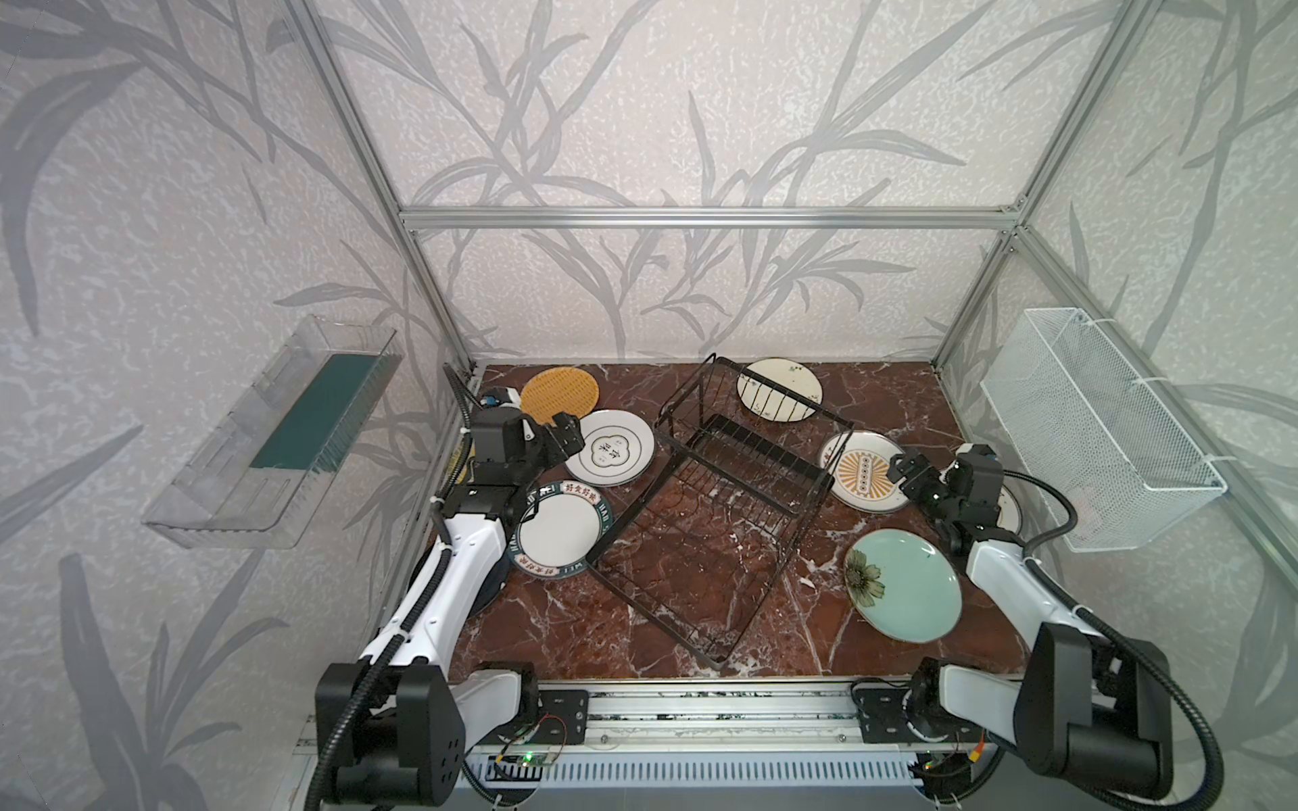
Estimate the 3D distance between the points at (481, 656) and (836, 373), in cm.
96.5
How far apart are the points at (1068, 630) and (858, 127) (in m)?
0.811
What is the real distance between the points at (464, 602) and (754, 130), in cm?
85.1
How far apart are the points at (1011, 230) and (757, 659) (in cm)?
94.2
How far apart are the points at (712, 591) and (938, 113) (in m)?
0.916
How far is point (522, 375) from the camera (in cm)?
122.6
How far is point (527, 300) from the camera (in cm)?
114.9
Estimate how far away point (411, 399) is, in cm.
105.8
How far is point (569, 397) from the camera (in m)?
1.170
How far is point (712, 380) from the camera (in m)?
0.899
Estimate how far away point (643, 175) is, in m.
0.931
